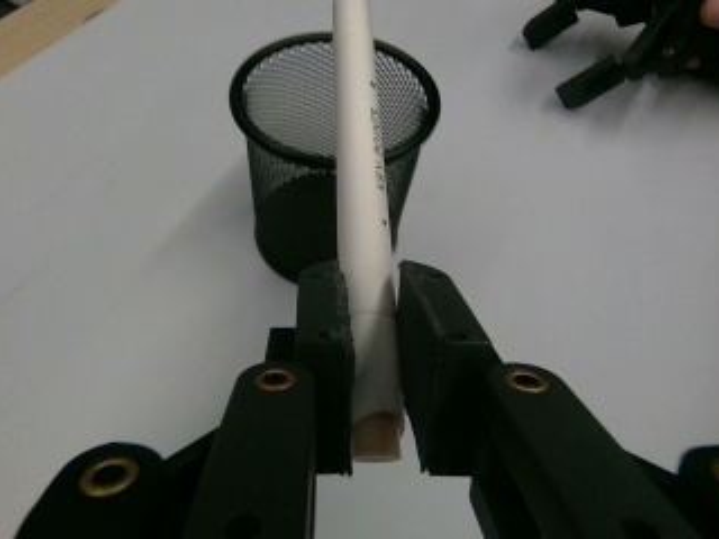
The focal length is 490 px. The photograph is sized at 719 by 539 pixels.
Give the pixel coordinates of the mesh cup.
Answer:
(302, 189)

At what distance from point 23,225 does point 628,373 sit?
1.140ft

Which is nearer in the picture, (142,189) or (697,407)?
(697,407)

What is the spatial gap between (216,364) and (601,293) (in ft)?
0.708

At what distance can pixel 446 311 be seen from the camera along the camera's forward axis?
0.086m

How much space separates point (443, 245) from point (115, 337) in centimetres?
18.9

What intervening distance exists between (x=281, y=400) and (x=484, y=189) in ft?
0.917

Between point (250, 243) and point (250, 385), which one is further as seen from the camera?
point (250, 243)

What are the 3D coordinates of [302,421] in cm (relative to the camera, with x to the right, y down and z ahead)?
(-0.8, 2.0, 6.4)

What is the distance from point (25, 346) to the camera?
23.6 centimetres

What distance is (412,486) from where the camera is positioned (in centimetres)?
21.8

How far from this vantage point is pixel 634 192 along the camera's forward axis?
333mm

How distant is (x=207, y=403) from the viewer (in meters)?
0.229

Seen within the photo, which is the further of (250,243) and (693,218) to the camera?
(693,218)

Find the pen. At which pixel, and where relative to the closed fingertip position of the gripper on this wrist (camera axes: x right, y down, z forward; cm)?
(362, 169), offset (-0.1, -3.7, 3.3)

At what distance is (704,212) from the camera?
1.077 feet

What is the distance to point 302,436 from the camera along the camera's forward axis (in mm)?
61

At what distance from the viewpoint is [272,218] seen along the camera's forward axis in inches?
9.38

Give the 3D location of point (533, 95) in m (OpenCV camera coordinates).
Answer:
(0.133, -0.134, 0.382)
